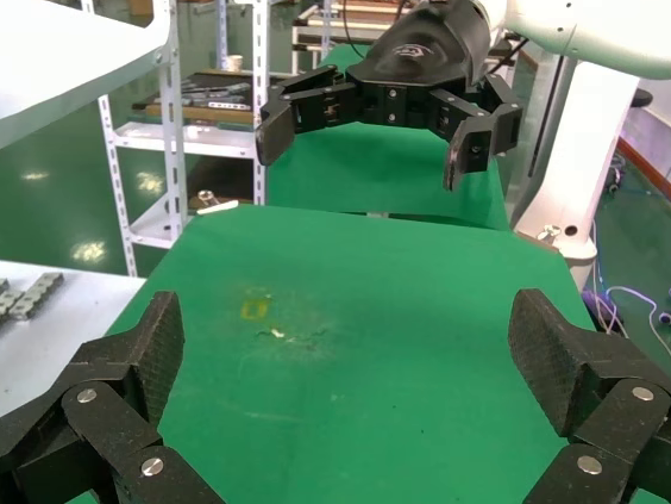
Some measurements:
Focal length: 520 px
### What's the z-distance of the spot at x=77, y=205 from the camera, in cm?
Around 260.8 cm.

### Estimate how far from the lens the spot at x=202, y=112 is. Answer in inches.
Its depth is about 60.5 in.

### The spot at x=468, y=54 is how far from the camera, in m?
About 0.345 m from the camera.

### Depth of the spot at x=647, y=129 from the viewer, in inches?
Approximately 138.4 in.

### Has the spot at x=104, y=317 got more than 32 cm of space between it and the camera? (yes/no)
yes

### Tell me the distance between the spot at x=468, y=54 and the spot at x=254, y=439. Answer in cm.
37.1 cm or so.

